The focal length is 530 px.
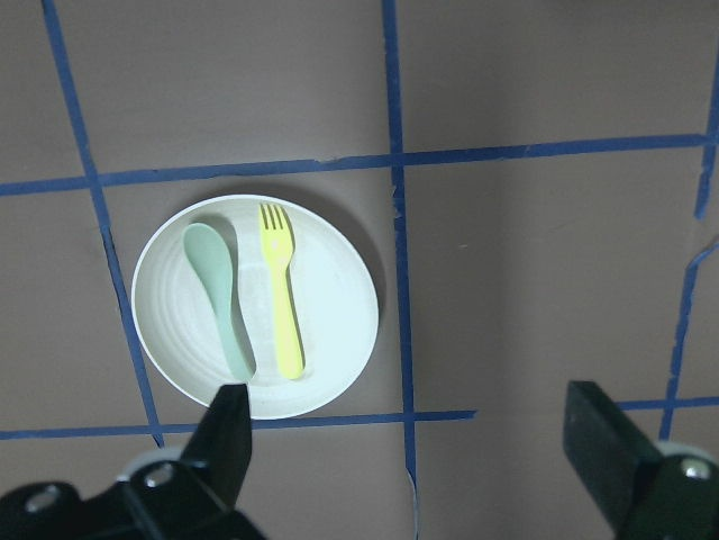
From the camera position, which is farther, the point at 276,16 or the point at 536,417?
the point at 536,417

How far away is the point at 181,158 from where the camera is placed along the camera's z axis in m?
0.404

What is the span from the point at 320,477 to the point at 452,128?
34.6 centimetres

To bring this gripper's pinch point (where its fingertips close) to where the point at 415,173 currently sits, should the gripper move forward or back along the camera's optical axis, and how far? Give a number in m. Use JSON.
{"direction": "forward", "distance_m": 0.248}

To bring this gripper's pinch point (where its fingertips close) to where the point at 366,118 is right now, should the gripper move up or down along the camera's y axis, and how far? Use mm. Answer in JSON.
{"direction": "up", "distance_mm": 150}

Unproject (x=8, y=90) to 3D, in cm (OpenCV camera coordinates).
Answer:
(-26.7, -13.2, 38.7)

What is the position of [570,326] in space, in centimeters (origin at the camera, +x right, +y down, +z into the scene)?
(17.3, 5.0, 45.1)

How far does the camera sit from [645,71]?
380mm

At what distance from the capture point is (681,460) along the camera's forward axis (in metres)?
0.102

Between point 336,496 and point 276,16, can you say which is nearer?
point 276,16

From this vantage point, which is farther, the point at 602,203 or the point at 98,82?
the point at 602,203

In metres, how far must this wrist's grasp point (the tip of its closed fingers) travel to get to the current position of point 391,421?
0.343

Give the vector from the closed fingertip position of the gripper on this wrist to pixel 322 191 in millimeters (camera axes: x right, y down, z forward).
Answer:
(-47, -99, 254)

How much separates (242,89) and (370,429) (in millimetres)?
314

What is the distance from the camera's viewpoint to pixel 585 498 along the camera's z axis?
0.515 meters

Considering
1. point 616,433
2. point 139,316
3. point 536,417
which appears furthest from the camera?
point 536,417

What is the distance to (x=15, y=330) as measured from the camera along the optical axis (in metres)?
0.456

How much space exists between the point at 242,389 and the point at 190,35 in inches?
12.68

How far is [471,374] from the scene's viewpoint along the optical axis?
46.9 cm

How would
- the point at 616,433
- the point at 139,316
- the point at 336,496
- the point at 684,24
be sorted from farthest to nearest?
the point at 336,496, the point at 139,316, the point at 684,24, the point at 616,433

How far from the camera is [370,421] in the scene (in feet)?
1.598

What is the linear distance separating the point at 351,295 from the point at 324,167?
0.107 meters

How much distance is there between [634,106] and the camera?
0.389 metres

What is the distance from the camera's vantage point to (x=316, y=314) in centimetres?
44.8

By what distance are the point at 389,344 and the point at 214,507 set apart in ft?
1.236

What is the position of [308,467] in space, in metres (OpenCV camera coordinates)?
(-0.058, 0.192, 0.506)

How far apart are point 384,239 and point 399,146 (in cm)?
7.4
